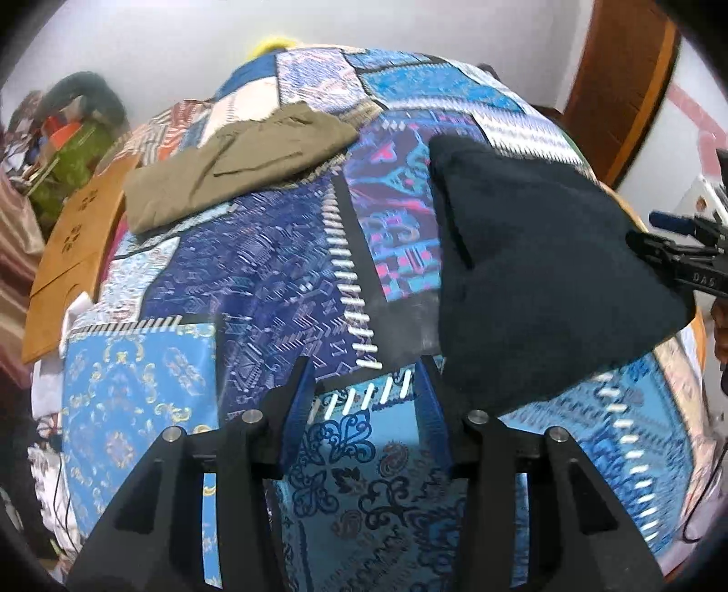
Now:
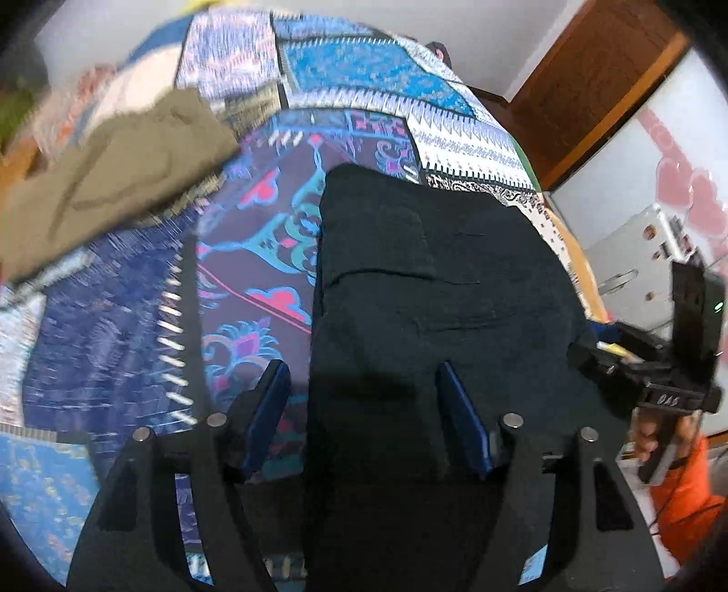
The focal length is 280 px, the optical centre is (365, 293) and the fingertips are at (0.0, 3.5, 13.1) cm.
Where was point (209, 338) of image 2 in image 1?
[364, 220]
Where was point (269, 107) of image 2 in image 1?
[372, 111]
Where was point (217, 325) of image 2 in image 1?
[369, 213]
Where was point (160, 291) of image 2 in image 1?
[308, 219]
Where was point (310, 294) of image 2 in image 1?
[431, 204]
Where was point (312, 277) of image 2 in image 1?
[430, 198]
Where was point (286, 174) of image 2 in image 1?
[399, 145]
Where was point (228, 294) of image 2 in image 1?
[375, 201]
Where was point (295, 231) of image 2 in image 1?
[412, 176]
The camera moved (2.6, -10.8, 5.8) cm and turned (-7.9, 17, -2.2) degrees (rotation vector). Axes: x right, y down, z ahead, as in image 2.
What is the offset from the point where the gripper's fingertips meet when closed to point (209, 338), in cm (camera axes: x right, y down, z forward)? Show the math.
In image 1: (364, 220)
Lens distortion: significant, but it mostly cancels in the depth
Without the rotation = (364, 220) rotated by (7.9, -17, 2.2) degrees = (280, 170)
Parallax in y = 170 − 338 = -168 px
Pixels from centre = 170 − 293 = -123 px
Depth = (focal length × move down − pixels from centre × move ahead) ÷ parallax = (280 × (-10.8) − (-123) × 5.8) ÷ (-168) = (-3024 − (-713.4)) ÷ (-168) = -2310.6 ÷ (-168) = 13.8 cm
Right of the camera ≈ -8.8 cm
Down from the camera ≈ 2.5 cm
Offset = (right, down, depth) − fingertips = (-8.8, 2.5, 13.8) − (0.0, 3.5, 13.1) = (-8.8, -1.0, 0.7) cm
Between the fingers? no
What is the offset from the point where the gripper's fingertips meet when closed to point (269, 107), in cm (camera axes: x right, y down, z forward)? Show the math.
In image 1: (372, 111)
Lens distortion: too large to triangulate
Depth ≈ 21.8 cm
Right of the camera ≈ -9.4 cm
Down from the camera ≈ -18.3 cm
Offset = (right, down, depth) − fingertips = (-9.4, -18.3, 21.8) − (0.0, 3.5, 13.1) = (-9.4, -21.8, 8.7) cm
Between the fingers? no
